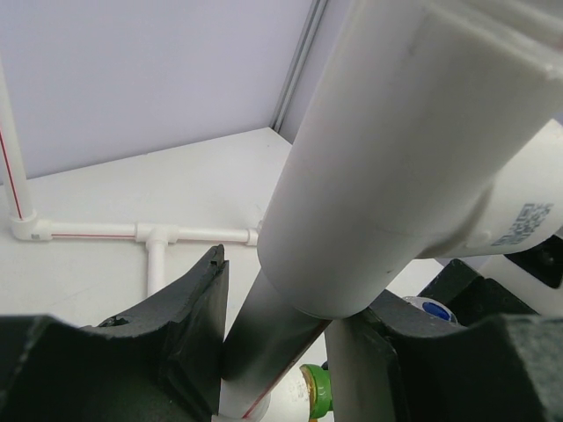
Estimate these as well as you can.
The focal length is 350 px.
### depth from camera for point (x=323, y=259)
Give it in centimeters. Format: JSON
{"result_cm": 7.6}

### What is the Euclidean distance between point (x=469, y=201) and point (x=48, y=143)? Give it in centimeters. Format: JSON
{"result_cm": 69.0}

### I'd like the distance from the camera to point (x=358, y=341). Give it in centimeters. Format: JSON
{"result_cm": 8.9}

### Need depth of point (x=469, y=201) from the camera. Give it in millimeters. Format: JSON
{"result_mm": 66}

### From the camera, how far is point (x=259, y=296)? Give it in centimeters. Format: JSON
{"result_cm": 10.0}

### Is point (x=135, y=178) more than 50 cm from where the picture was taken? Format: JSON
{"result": true}

